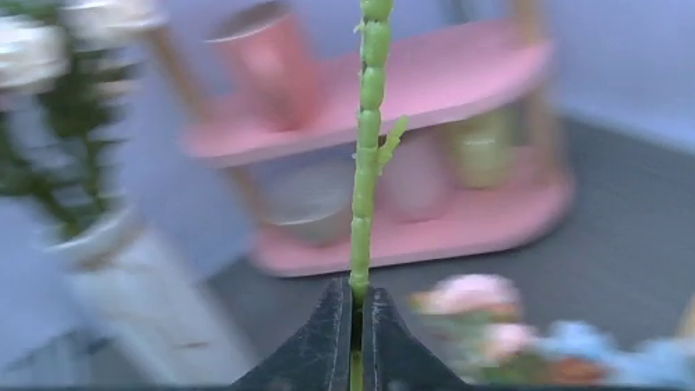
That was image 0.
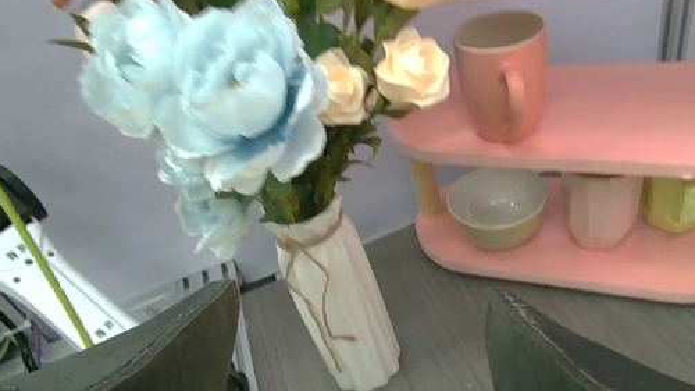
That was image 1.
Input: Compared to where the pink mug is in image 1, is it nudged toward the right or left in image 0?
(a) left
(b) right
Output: a
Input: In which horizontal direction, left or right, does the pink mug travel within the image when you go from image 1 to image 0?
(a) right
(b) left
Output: b
